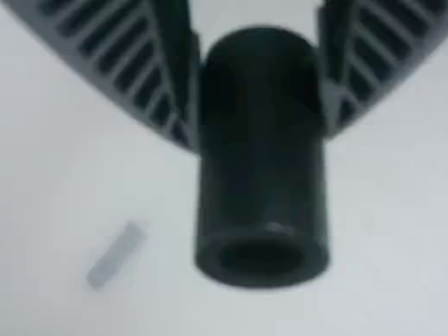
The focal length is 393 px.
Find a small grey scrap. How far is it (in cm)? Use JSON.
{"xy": [114, 254], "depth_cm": 25.7}
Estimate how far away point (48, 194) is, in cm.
24.7
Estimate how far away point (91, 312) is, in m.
0.261
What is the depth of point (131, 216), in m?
0.255
